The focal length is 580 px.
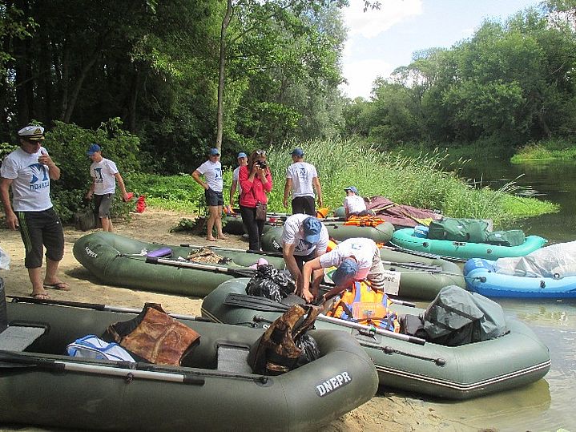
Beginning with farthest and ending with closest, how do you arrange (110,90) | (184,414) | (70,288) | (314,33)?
(110,90), (314,33), (70,288), (184,414)

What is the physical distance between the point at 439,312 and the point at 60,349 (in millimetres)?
2844

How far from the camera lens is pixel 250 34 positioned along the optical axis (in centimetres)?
1212

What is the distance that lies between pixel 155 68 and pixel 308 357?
43.4 ft

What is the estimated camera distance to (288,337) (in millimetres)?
3510

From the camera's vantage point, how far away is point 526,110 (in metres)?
39.0

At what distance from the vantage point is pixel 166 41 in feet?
42.9

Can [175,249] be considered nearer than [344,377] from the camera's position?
No

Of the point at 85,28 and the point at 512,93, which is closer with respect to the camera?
the point at 85,28

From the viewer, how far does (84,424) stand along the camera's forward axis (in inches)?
124

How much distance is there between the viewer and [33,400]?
10.2ft

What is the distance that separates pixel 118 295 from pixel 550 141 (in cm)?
3546

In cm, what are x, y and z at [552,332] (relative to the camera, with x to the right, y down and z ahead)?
(276, 121, 598)

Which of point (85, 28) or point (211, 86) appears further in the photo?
point (211, 86)

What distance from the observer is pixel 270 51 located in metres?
11.6

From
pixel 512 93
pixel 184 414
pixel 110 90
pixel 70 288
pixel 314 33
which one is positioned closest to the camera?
pixel 184 414

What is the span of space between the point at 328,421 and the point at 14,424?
5.73 ft

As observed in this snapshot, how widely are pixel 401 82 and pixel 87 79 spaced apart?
44.8 meters

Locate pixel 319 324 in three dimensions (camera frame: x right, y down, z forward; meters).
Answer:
(0.24, 0.83, 4.46)

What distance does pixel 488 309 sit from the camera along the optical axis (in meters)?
4.78

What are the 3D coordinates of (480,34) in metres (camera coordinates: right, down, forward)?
(16.03, -15.17, 47.89)

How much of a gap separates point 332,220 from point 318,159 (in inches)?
158

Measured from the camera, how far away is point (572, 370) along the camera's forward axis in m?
4.99
